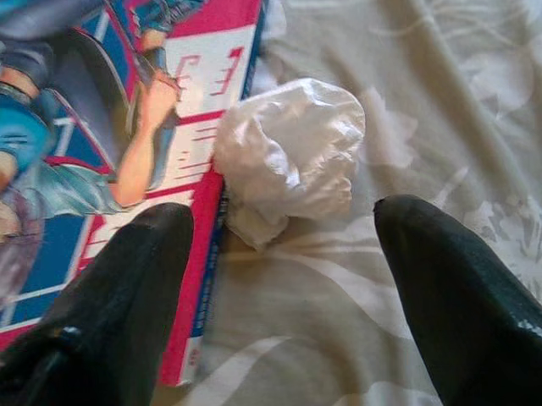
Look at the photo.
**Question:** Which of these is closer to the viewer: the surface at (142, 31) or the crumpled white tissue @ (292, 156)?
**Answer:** That would be the crumpled white tissue @ (292, 156).

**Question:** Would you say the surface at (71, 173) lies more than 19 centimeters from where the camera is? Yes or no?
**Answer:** No.

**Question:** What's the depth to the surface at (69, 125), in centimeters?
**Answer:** 14.4 centimeters.

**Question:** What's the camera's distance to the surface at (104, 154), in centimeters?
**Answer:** 14.2 centimeters from the camera.

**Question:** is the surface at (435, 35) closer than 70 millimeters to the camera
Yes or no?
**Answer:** No.

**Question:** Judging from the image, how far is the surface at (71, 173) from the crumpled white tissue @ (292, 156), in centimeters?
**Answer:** Around 9.1 centimeters.

